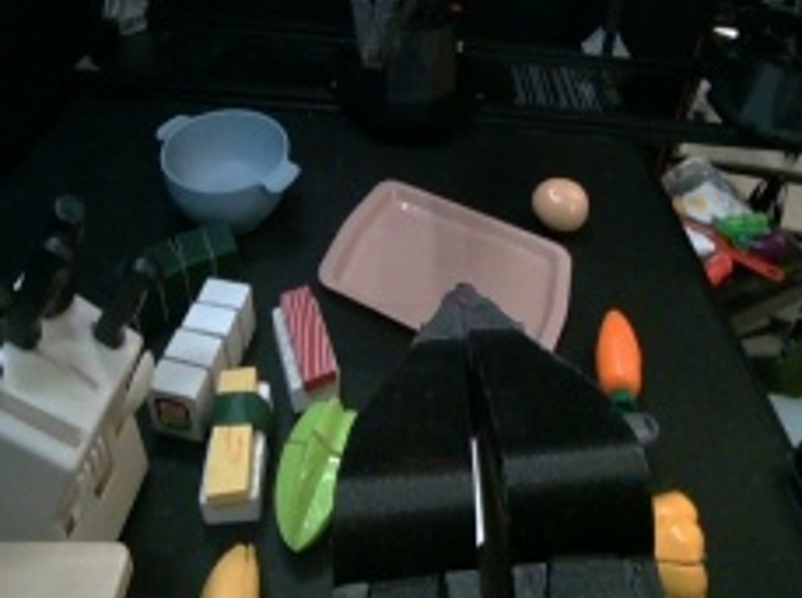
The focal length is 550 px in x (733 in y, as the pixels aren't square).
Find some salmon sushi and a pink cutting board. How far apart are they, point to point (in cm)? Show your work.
Salmon sushi: at (302, 337), depth ~ 40.5 cm
Pink cutting board: at (450, 257), depth ~ 51.3 cm
Gap in the image plane ~ 11.6 cm
Depth gap = 51.3 - 40.5 = 10.8 cm
Straight-line distance = sqrt(gap in the image plane**2 + depth gap**2) = sqrt(11.6**2 + 10.8**2) = 15.8 cm
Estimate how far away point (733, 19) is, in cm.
83.8
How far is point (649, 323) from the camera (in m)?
0.49
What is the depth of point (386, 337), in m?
0.45
